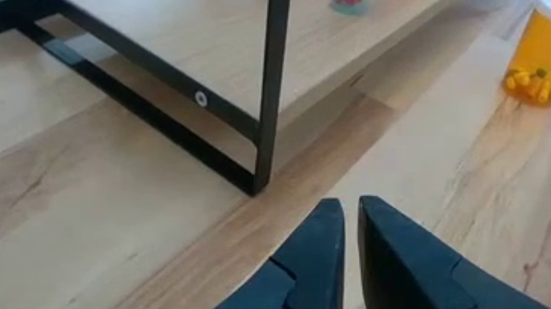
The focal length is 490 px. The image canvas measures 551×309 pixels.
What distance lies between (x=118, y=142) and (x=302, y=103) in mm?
95

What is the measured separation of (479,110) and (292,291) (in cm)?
27.1

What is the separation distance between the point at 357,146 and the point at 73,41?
7.19 inches

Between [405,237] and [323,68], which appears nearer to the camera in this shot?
[405,237]

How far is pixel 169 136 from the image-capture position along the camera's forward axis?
0.831ft

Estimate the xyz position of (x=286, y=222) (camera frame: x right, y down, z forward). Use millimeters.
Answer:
(5, 30, 221)

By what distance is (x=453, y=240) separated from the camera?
0.224m

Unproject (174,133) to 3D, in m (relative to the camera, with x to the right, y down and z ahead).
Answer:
(-0.051, -0.011, 0.254)

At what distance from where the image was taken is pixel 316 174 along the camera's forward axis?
24.5 cm

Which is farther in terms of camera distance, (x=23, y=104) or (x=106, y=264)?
(x=23, y=104)

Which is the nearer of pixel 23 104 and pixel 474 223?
pixel 474 223

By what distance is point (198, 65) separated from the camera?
22.2cm

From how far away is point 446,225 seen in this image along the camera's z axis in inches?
9.08

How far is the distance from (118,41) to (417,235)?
195mm

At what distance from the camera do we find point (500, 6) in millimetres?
420

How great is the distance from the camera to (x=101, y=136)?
24.7 centimetres

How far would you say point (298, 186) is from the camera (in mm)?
238

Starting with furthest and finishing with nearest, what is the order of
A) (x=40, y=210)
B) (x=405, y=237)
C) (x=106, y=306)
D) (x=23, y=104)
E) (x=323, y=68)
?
(x=23, y=104) > (x=323, y=68) > (x=40, y=210) > (x=106, y=306) > (x=405, y=237)

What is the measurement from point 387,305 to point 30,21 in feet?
0.993

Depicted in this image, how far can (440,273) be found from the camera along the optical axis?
69 millimetres

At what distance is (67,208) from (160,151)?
2.01 inches

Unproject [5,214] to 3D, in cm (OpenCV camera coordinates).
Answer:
(-11.0, 2.4, 20.7)

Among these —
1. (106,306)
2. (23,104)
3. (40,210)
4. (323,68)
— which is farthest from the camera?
(23,104)
